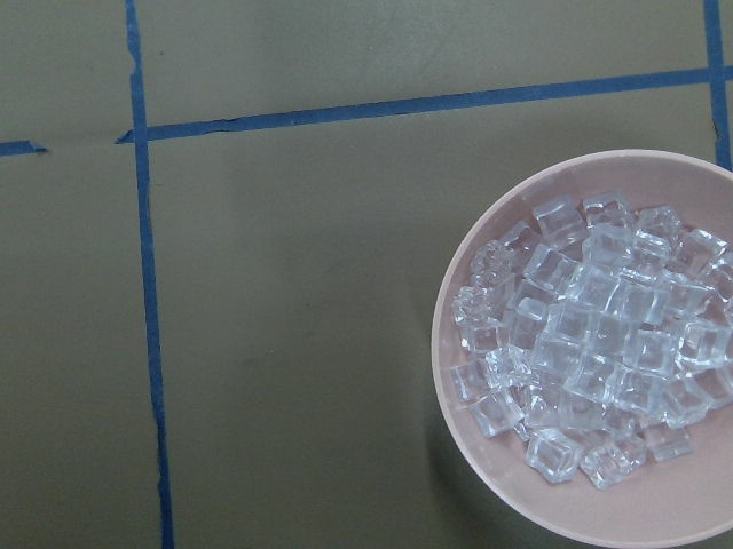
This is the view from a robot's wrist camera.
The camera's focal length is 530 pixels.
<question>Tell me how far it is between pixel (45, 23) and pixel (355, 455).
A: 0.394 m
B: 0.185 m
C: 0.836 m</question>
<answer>A</answer>
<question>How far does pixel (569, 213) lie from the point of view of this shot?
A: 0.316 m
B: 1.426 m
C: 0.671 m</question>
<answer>A</answer>
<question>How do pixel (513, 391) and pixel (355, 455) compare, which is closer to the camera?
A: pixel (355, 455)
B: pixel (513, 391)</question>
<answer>B</answer>
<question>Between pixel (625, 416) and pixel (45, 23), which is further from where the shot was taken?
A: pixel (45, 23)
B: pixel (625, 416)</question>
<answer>A</answer>
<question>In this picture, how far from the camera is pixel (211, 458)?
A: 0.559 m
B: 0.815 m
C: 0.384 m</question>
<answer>C</answer>
